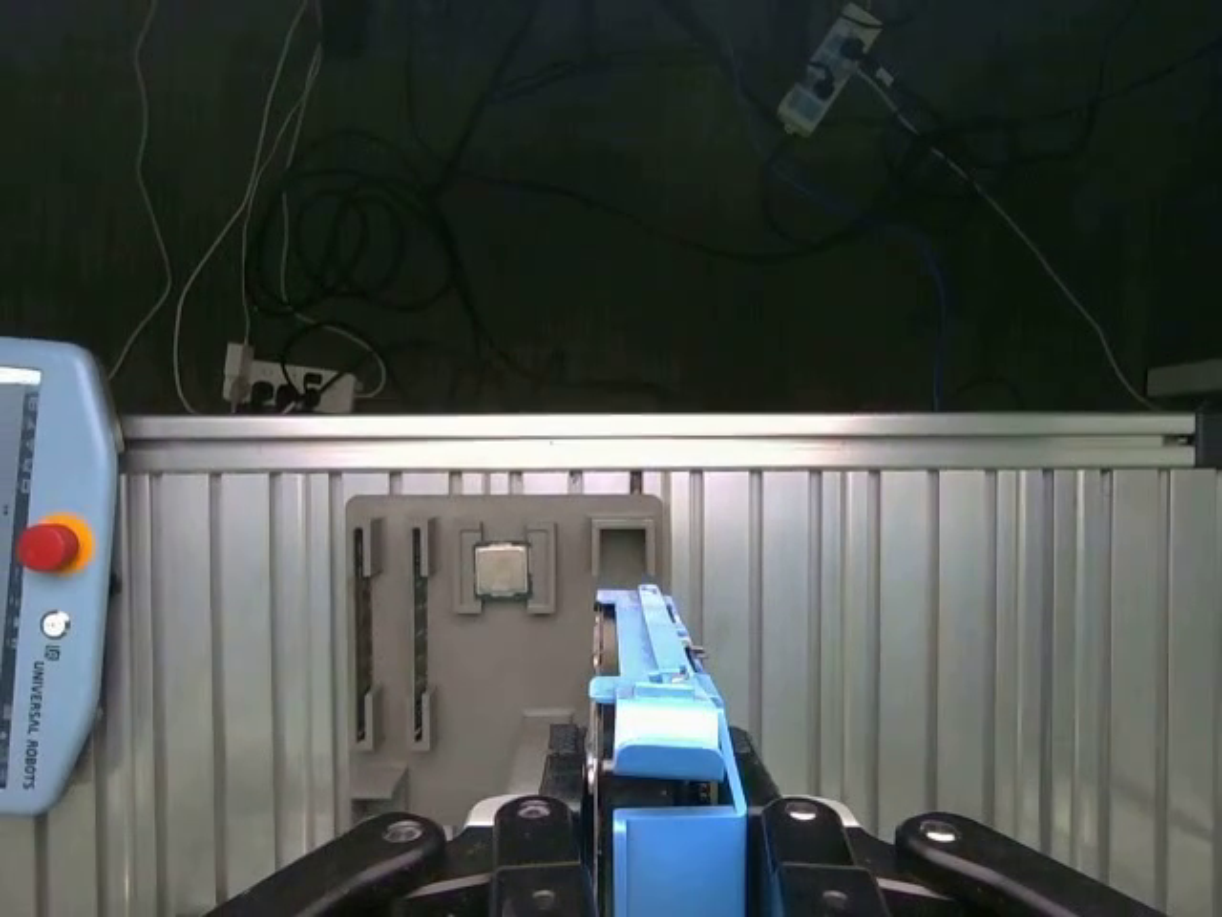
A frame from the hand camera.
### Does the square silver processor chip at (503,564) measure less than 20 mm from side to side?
No

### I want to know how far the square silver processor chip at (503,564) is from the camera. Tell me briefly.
Its depth is about 482 mm.

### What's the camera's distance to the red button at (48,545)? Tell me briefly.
Estimated at 444 mm.

